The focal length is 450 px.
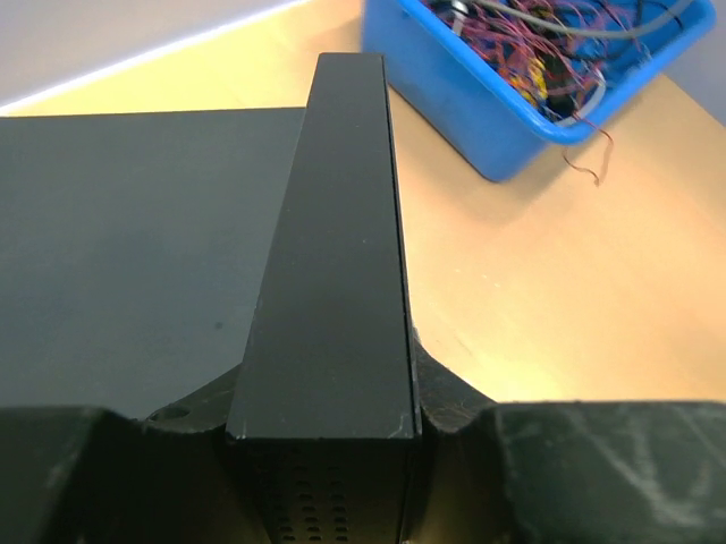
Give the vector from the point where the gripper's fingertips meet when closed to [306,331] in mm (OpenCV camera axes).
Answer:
(-5, -6, -66)

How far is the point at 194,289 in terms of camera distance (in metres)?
0.349

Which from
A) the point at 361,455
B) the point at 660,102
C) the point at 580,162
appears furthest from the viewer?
the point at 660,102

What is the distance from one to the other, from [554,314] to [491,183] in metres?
0.168

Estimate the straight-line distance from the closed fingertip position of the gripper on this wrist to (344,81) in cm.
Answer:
8.6

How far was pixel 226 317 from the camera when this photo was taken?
346 mm

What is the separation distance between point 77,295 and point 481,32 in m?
0.484

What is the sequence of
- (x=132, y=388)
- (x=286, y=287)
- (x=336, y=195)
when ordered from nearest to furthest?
(x=286, y=287)
(x=336, y=195)
(x=132, y=388)

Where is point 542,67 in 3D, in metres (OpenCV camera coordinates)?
(0.208, -0.248, 0.517)

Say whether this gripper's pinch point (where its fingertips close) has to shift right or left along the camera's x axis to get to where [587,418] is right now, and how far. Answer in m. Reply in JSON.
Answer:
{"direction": "right", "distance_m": 0.023}

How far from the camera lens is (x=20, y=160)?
14.05 inches

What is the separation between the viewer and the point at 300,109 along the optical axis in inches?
17.43

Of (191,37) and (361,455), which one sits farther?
(191,37)

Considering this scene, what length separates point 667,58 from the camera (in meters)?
0.486

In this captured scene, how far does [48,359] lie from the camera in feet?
1.001

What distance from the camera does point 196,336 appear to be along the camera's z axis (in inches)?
13.20

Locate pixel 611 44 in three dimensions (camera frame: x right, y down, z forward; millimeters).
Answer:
(312, -297, 557)

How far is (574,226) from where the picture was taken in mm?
526

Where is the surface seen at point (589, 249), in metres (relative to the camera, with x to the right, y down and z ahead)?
(0.261, -0.033, 0.517)

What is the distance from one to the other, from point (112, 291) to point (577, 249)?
1.559 feet

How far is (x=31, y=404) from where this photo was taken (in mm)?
292

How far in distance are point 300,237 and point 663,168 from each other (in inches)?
26.58

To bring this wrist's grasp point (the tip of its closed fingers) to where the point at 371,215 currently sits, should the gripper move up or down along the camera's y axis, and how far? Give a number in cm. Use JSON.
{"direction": "up", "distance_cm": 3.1}

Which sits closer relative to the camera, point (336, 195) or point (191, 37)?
point (336, 195)
